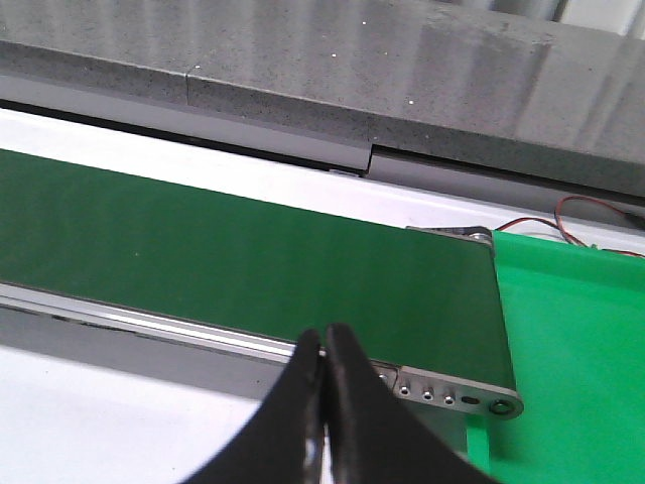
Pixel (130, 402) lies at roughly 357 millimetres from the camera.
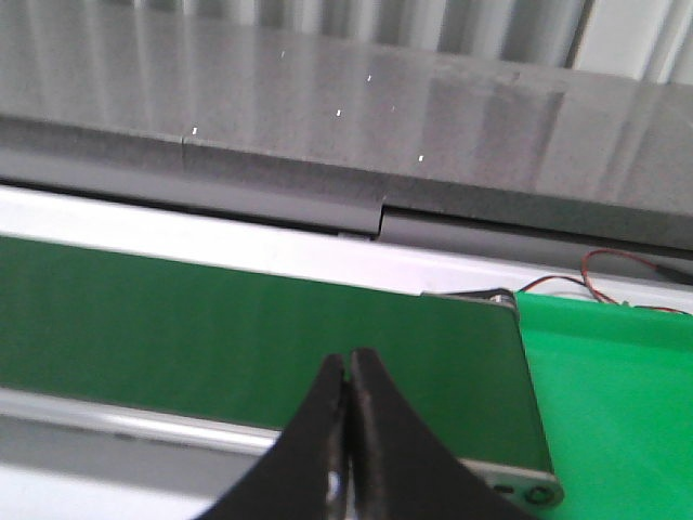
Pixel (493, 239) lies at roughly 615 millimetres from the camera.
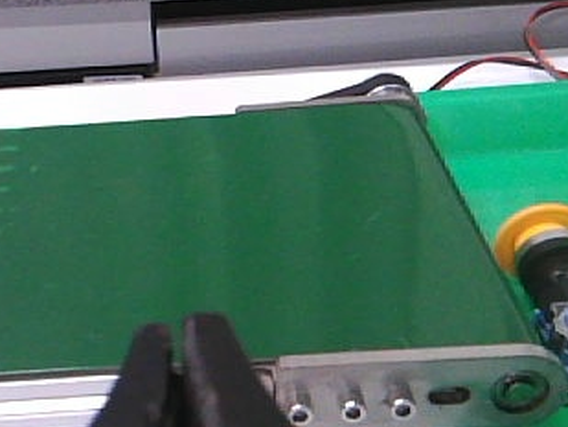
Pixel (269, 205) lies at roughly 332 millimetres from the camera.
